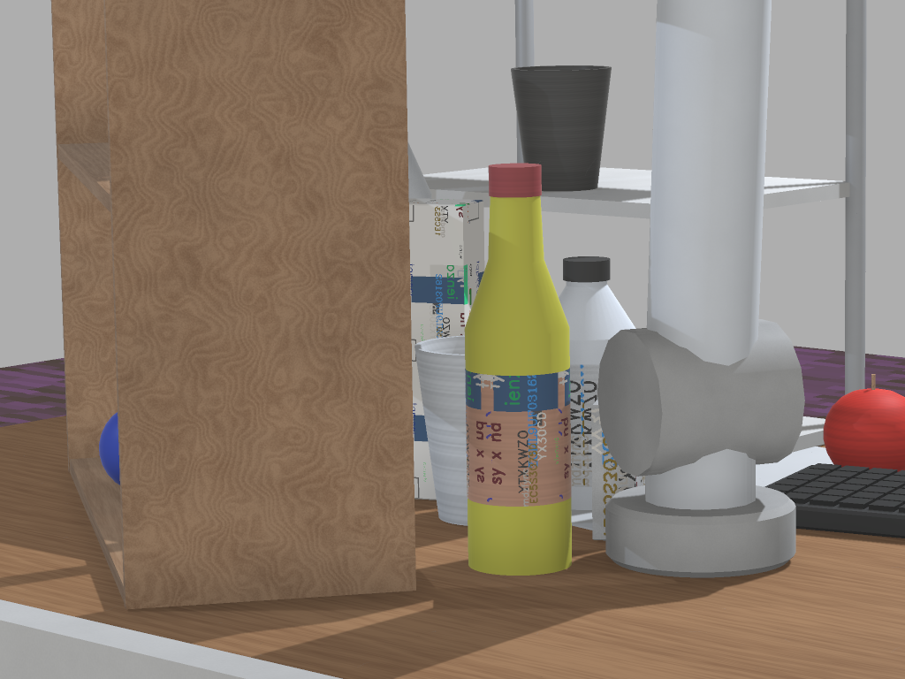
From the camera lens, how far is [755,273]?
1587 millimetres

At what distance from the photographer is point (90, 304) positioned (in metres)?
1.910

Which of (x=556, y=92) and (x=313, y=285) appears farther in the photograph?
(x=556, y=92)

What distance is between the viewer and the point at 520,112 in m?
1.952

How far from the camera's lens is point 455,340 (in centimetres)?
177.9

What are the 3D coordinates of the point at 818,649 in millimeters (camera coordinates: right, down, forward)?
(186, 157, 1426)

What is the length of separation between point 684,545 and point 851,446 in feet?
0.927

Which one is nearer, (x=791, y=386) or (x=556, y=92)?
(x=791, y=386)

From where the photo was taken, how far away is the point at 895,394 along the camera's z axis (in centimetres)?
184.0

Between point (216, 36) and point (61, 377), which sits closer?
point (216, 36)

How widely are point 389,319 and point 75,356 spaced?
43.5 centimetres

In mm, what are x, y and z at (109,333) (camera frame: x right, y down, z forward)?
(-234, -4, 1915)

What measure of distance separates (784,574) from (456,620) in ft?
0.684

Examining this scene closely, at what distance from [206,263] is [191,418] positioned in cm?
8.5

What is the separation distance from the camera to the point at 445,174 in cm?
209.7

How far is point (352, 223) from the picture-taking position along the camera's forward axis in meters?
1.527

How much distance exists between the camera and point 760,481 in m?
1.854
